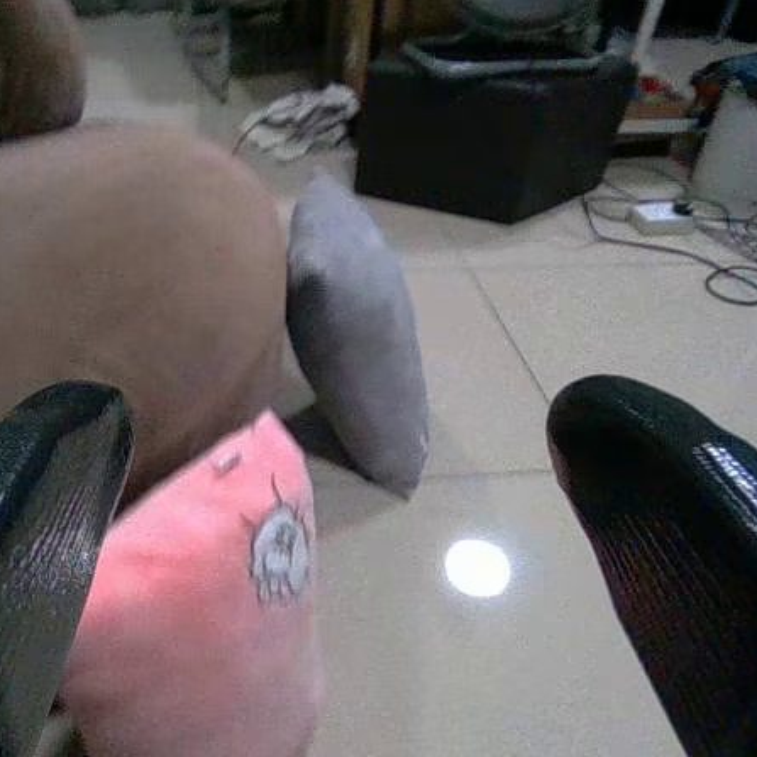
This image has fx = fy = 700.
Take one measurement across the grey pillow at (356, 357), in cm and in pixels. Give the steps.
Actual size ≈ 41.6 cm
Endpoints: (326, 175), (378, 483)
Size in the image = √((378 - 326)² + (483 - 175)²) = 312 px
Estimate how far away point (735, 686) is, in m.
0.066
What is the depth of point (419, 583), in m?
0.843
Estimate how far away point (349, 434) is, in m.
0.913
